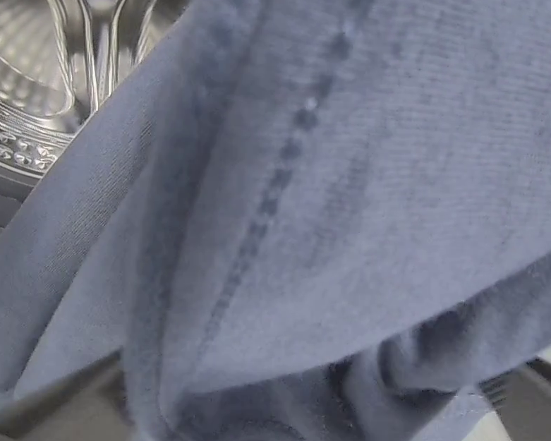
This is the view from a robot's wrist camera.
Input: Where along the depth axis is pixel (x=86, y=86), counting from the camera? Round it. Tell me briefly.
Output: 45 centimeters or so.
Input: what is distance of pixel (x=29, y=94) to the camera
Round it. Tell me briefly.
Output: Roughly 41 centimeters from the viewpoint.
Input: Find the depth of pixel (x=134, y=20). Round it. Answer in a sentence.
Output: Pixel (x=134, y=20) sits about 40 centimeters away.
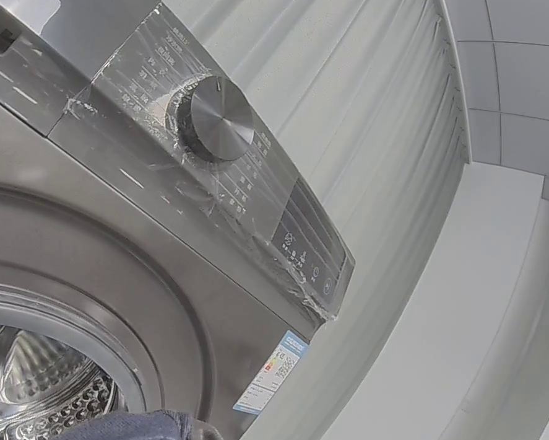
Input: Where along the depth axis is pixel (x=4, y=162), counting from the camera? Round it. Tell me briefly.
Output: 13 centimeters or so.
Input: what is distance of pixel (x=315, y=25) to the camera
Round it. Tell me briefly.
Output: Roughly 115 centimeters from the viewpoint.
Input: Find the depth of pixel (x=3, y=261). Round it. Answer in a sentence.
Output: Pixel (x=3, y=261) sits about 15 centimeters away.
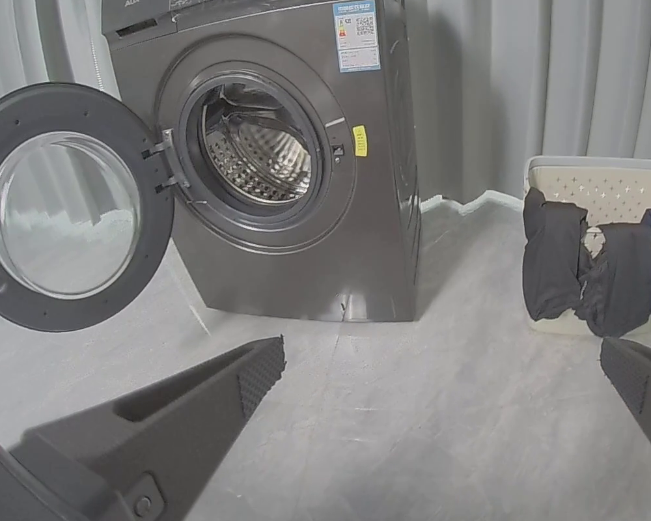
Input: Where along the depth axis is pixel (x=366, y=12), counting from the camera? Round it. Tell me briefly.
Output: 42 centimeters or so.
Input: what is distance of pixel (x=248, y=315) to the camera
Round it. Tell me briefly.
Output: Roughly 99 centimeters from the viewpoint.
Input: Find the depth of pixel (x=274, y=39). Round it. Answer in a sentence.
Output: Pixel (x=274, y=39) sits about 49 centimeters away.
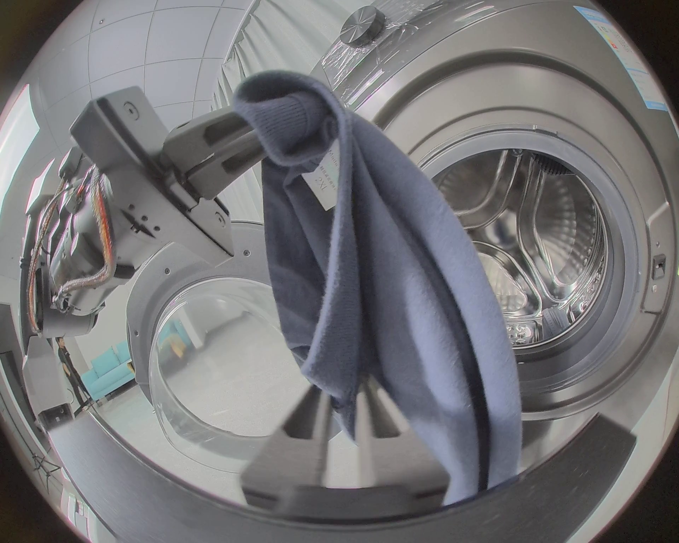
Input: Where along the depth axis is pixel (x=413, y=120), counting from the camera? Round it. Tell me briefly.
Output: 15 centimeters or so.
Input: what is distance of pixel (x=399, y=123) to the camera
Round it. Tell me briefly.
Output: Roughly 16 centimeters from the viewpoint.
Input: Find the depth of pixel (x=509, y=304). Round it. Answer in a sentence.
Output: Pixel (x=509, y=304) sits about 35 centimeters away.
